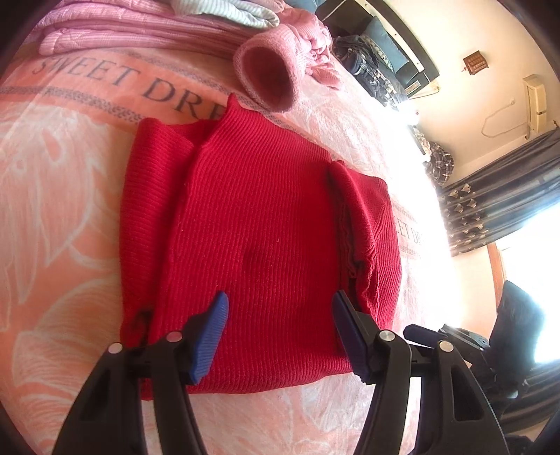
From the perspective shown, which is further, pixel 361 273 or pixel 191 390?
pixel 361 273

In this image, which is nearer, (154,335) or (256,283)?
(154,335)

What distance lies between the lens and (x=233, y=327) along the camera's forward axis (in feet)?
0.48

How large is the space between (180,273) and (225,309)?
47 mm

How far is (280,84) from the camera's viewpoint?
0.23 metres

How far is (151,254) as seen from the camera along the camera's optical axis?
12.5 cm

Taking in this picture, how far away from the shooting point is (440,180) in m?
1.89

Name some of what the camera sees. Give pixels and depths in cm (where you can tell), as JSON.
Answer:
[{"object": "peach blanket", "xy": [63, 196]}, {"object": "red ribbed sweater", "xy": [258, 223], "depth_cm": 18.2}]

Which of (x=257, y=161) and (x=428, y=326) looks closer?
(x=257, y=161)

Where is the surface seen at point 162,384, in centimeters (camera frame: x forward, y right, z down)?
(4.8, -3.7, 4.6)

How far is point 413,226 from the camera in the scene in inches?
19.25

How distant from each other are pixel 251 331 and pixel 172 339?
0.09 meters

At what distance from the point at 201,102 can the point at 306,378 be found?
0.29 meters

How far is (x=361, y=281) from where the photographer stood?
0.639 feet

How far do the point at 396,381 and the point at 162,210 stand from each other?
0.16 m

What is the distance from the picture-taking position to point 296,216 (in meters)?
0.21

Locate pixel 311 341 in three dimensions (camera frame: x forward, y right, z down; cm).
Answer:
(16.9, 2.8, 8.9)

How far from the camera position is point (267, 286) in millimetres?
167
